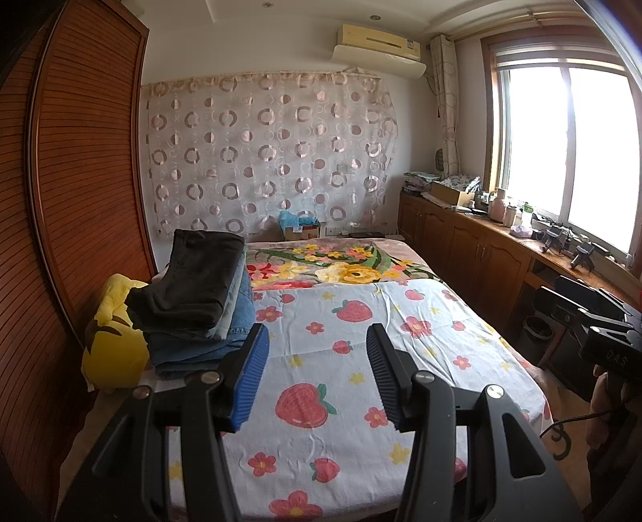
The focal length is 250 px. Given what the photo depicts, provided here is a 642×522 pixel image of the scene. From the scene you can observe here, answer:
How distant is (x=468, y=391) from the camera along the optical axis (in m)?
0.067

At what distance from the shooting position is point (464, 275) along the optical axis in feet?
5.003

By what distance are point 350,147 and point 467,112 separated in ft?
3.784

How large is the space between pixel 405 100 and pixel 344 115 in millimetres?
663

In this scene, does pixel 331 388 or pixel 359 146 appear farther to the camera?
pixel 359 146

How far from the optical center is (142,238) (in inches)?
40.48

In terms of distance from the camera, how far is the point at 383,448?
0.238 metres

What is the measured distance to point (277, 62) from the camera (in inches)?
59.02

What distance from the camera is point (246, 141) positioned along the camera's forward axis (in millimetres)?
1760

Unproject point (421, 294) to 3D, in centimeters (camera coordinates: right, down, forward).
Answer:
(24.9, 6.8, 56.2)

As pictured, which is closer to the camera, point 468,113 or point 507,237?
point 507,237

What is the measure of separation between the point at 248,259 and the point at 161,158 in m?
1.304

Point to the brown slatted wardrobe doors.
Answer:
(80,192)

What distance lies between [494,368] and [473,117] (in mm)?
2143

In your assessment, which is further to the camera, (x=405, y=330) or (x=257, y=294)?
(x=257, y=294)

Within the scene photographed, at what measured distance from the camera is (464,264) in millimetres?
1525

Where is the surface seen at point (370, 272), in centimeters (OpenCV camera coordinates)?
(25.8, 3.1, 123.2)

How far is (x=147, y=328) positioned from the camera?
28.6cm

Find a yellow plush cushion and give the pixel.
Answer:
[112,345]
